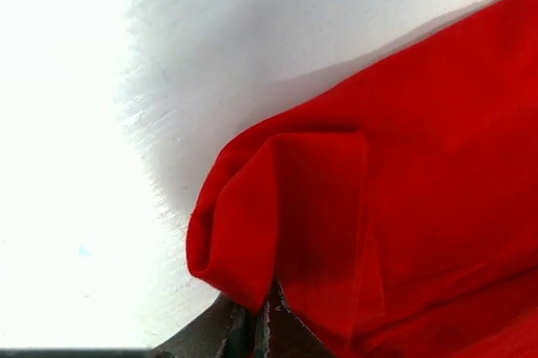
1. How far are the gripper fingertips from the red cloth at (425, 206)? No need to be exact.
About 7 centimetres
